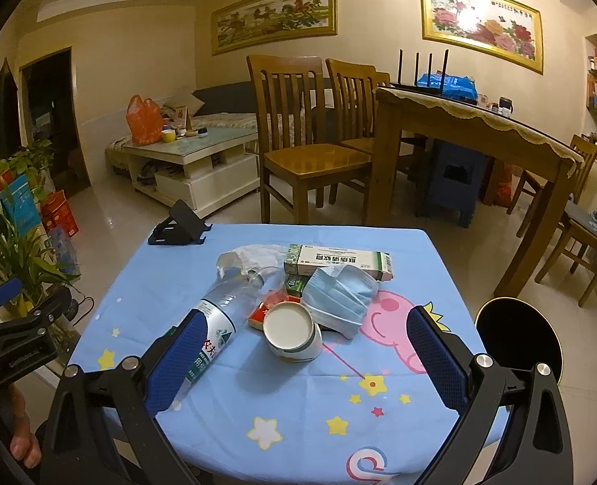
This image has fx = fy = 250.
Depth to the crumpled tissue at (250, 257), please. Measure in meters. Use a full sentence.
The camera is separated from the crumpled tissue at (250, 257) by 0.375 m.
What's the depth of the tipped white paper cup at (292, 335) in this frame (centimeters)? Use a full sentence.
In this image, the depth of the tipped white paper cup at (292, 335) is roughly 23.5 cm.
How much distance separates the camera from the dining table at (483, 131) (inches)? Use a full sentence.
From the viewpoint of this photo, the dining table at (483, 131) is 22.1 in away.
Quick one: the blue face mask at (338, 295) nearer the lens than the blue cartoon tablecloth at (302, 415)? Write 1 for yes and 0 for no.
0
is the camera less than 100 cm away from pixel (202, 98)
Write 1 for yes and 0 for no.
0
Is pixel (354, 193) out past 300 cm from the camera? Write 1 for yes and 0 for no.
0
